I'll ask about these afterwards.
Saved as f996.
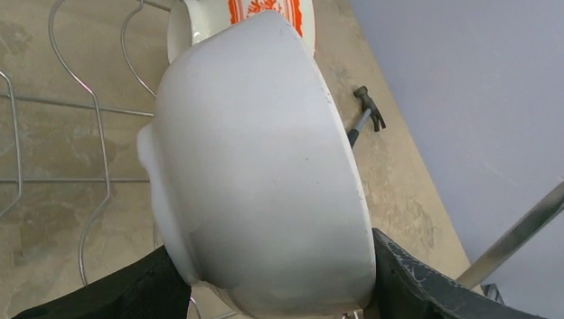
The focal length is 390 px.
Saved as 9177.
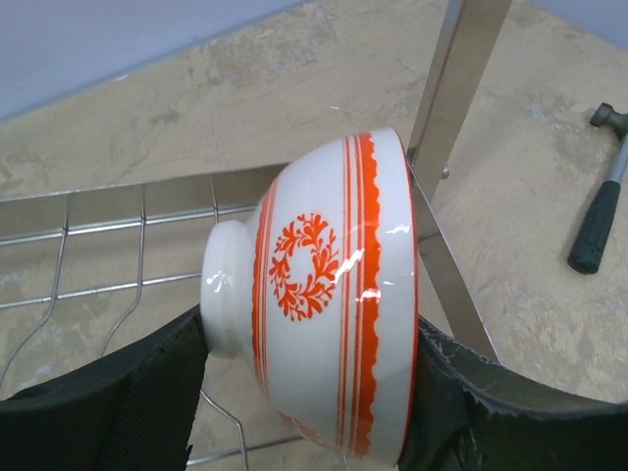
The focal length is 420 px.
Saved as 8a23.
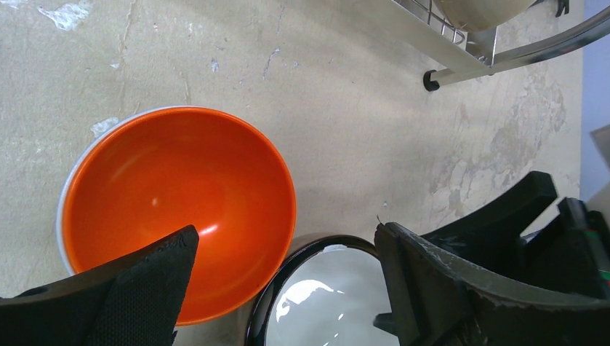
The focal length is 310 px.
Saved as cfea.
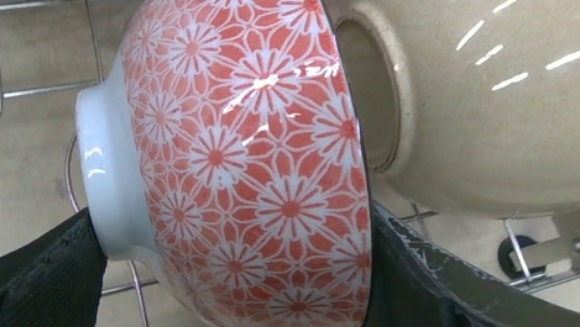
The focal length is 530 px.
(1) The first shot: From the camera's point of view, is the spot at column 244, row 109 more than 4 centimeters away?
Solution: yes
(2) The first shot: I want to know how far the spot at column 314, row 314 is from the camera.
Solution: about 11 centimeters
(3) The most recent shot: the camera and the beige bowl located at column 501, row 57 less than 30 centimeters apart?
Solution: yes
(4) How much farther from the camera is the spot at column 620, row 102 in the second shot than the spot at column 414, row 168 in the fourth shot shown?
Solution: 19 centimeters
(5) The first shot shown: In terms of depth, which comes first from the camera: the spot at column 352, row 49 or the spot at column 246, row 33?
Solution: the spot at column 246, row 33
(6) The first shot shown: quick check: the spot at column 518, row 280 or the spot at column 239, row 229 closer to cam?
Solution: the spot at column 239, row 229
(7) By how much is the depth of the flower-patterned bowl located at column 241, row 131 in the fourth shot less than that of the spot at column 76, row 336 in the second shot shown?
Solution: 14 centimeters
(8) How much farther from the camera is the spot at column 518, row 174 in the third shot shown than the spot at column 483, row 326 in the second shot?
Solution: 30 centimeters
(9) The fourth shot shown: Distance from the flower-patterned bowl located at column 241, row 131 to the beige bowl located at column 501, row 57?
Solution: about 9 centimeters
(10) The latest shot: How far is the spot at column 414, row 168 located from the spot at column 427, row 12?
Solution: about 5 centimeters
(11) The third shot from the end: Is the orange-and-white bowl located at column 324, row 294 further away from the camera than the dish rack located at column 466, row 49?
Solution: no
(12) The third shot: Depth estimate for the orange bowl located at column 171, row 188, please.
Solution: about 18 centimeters
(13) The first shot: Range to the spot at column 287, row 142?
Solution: about 9 centimeters
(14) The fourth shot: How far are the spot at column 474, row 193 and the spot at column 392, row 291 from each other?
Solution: about 8 centimeters
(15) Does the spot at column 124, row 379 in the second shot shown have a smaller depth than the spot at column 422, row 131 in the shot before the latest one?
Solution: yes
